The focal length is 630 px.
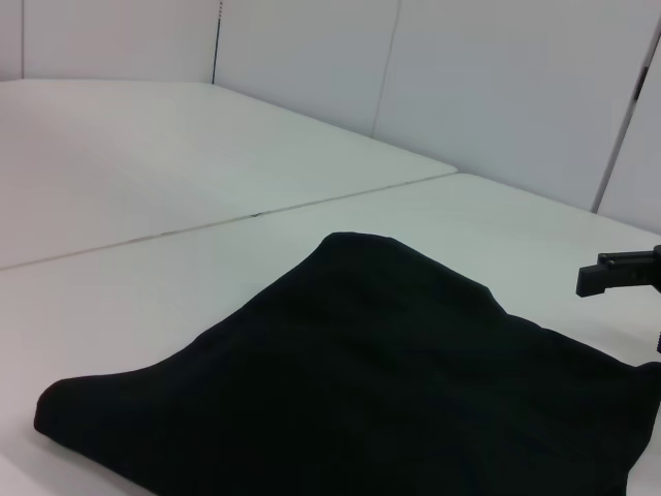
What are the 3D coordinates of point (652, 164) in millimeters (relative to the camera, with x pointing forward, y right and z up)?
(811, 420, 111)

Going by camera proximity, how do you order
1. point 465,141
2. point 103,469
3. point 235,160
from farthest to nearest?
1. point 465,141
2. point 235,160
3. point 103,469

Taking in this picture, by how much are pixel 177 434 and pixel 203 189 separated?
39.0 cm

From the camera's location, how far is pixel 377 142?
1.02 metres

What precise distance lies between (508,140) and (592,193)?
0.450 feet

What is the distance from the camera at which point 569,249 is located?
27.25 inches

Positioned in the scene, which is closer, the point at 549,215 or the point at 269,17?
the point at 549,215

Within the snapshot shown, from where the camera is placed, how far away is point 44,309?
0.39 m

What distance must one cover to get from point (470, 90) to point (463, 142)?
0.246 ft

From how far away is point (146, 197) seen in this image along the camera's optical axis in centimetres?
59.2

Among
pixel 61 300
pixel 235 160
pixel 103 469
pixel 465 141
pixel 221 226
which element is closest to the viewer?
pixel 103 469

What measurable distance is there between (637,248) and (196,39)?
813 mm

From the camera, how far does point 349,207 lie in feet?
2.25

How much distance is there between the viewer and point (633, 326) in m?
0.53

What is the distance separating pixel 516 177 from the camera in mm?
914

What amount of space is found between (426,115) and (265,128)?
247mm

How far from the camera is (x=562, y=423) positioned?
367 millimetres

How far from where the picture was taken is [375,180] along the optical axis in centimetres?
80.8

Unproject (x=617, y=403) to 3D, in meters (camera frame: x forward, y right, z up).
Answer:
(0.391, 0.181, -0.094)

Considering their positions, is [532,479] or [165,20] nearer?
[532,479]

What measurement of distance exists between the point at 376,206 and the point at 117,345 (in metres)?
0.40

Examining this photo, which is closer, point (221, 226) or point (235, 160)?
point (221, 226)

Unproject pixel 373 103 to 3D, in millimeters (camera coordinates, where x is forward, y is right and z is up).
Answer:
(1024, 81, 241)
